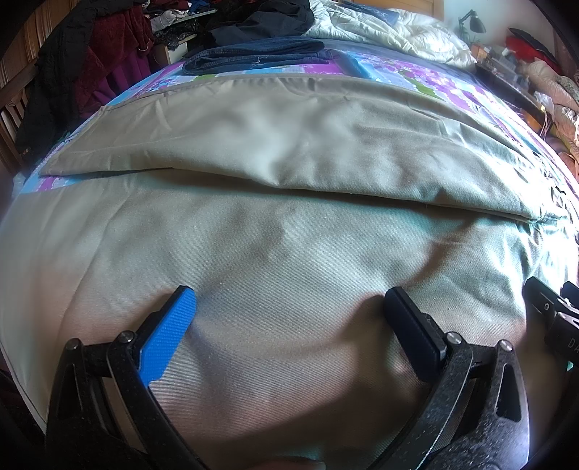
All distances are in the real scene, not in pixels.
Pixel (290, 389) lies at a distance from pixel (193, 392) of about 0.05 m.
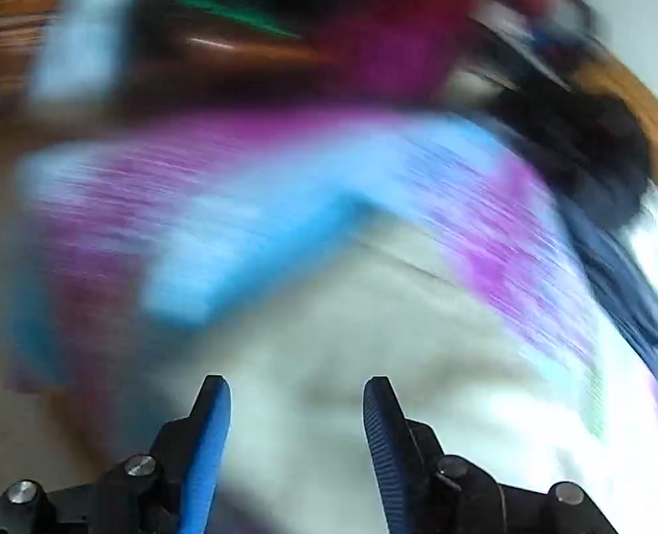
Pixel (8, 74) lies at a distance from pixel (29, 493) of about 1.13 m.
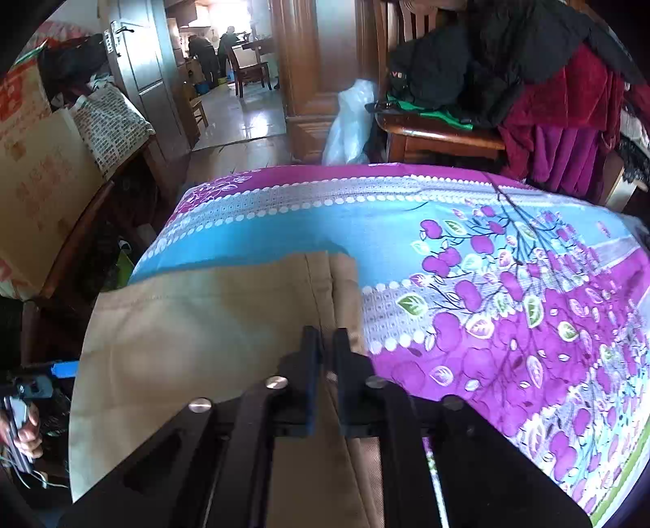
Pixel (426, 113) lies at a distance from pixel (121, 373) of about 0.75 m.
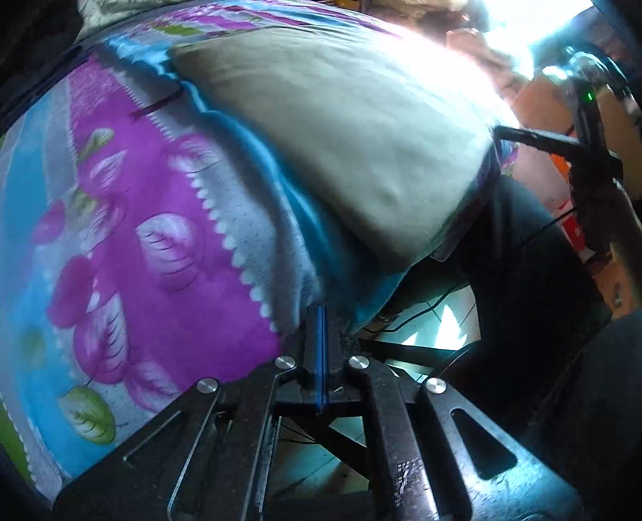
Pixel (283, 386) lies at a distance from pixel (426, 398) of about 0.04 m.
